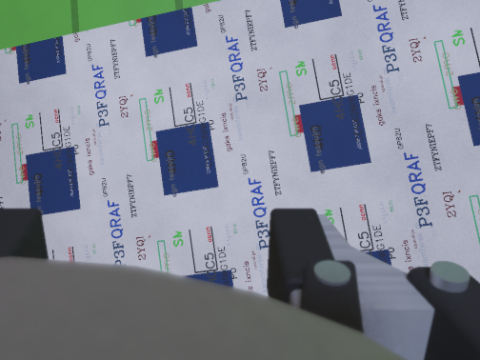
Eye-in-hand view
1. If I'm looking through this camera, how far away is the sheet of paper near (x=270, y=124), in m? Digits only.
0.235
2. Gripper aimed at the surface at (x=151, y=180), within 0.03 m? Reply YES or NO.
NO
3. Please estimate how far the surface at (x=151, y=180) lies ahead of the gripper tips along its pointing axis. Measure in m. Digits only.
0.146
